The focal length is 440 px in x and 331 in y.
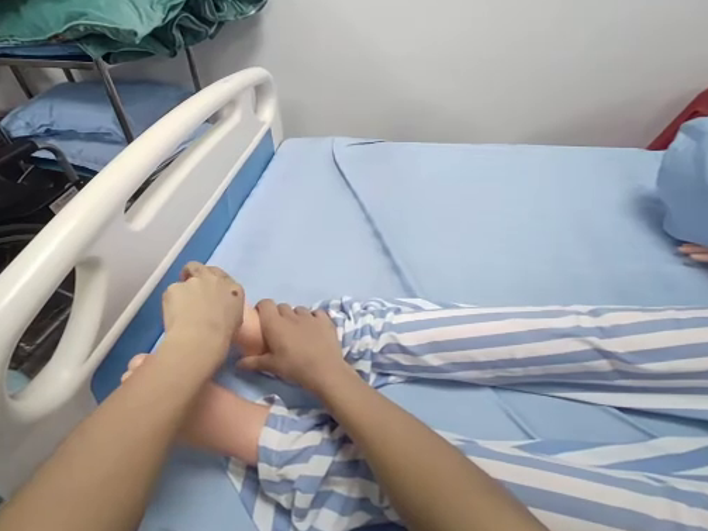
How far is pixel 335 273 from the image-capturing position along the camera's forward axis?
25.58 inches

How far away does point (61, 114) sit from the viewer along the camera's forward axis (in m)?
1.140

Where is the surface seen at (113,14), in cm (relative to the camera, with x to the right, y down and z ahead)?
(-45.4, -63.3, 66.2)

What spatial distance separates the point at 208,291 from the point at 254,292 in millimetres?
217

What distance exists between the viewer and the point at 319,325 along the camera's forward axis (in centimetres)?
49.1

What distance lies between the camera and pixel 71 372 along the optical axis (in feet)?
1.310

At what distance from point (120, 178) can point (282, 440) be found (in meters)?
0.346

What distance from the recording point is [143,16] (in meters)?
0.705

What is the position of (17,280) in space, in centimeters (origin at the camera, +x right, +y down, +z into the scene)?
(-26.0, 1.9, 30.3)

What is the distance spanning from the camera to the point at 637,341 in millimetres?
525

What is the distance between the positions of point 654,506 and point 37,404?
0.465 meters

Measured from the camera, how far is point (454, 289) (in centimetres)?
65.2

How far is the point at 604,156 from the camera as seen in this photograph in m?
0.965

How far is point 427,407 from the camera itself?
53.8 centimetres

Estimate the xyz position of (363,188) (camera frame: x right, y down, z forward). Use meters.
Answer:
(0.016, -0.193, 0.822)
